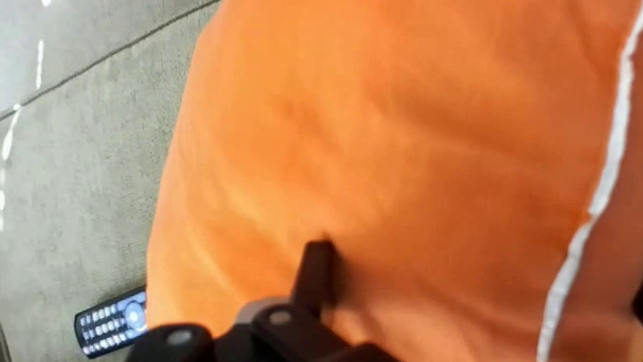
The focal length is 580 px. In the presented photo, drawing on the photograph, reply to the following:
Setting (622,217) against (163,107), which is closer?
(622,217)

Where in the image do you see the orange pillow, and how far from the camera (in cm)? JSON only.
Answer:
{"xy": [413, 111], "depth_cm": 15.3}

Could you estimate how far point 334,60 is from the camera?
0.552ft

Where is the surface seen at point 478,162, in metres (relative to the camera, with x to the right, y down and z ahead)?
(0.041, -0.005, 0.146)

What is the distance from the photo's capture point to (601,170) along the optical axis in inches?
5.44

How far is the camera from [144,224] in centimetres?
58.3

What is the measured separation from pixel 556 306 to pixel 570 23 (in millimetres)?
72

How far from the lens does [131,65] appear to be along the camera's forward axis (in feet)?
1.93

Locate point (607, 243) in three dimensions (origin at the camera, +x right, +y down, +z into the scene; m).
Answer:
(0.072, 0.016, 0.140)

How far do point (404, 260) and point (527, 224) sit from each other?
3.3 cm

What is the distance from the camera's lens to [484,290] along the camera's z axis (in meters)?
0.14

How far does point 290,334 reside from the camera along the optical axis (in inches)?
4.34

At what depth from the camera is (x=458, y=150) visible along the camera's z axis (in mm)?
148

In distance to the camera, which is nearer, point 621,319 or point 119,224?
point 621,319

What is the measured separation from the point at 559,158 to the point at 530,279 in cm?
3.2

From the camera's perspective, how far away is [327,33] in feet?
0.56

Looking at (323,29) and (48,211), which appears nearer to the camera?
(323,29)

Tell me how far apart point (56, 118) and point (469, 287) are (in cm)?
61.0
